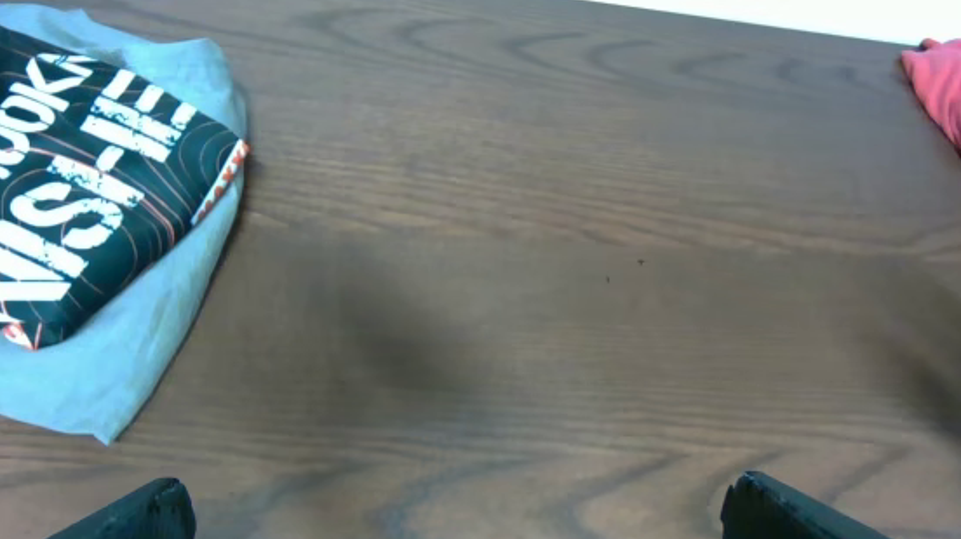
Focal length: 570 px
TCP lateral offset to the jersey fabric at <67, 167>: Left by 0.233 metres
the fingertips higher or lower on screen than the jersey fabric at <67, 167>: Lower
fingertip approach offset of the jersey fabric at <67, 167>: 0.263 metres
